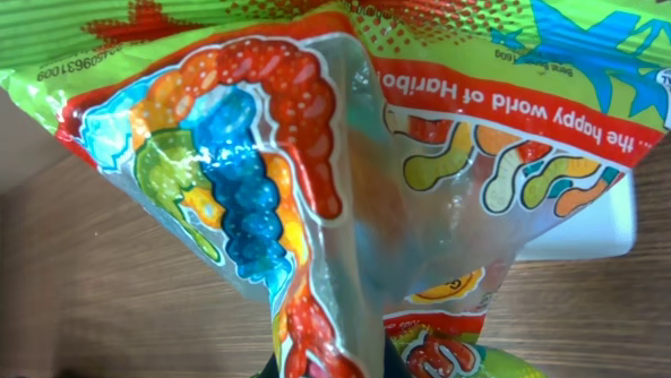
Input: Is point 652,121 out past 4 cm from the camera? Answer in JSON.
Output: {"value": true}
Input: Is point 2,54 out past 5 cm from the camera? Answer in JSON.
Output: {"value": true}
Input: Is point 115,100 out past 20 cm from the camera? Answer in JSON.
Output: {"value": false}
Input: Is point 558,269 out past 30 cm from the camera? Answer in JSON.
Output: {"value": false}
